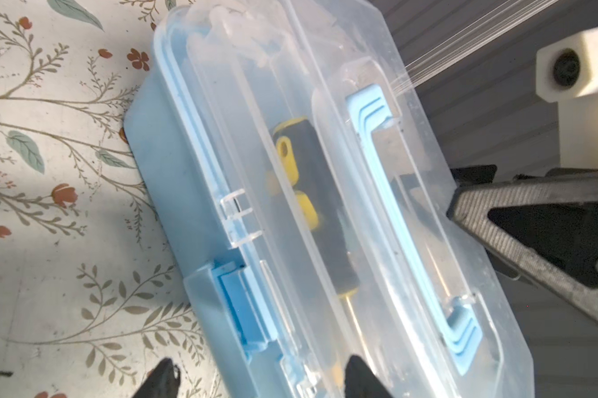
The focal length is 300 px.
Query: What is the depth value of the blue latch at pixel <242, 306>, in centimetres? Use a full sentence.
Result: From where the picture was taken, the blue latch at pixel <242, 306> is about 13.2 centimetres away.
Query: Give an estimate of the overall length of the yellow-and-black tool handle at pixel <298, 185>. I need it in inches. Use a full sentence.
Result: The longest visible dimension of the yellow-and-black tool handle at pixel <298, 185> is 2.6 inches.
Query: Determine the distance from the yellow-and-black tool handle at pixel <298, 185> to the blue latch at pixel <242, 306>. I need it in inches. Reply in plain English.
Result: Straight-line distance, the yellow-and-black tool handle at pixel <298, 185> to the blue latch at pixel <242, 306>: 2.2 inches.
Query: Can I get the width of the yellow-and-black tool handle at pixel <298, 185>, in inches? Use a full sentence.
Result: A grasp on the yellow-and-black tool handle at pixel <298, 185> requires a jaw opening of about 0.6 inches.
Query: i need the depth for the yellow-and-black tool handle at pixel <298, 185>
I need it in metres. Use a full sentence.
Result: Looking through the camera, the yellow-and-black tool handle at pixel <298, 185> is about 0.125 metres away.
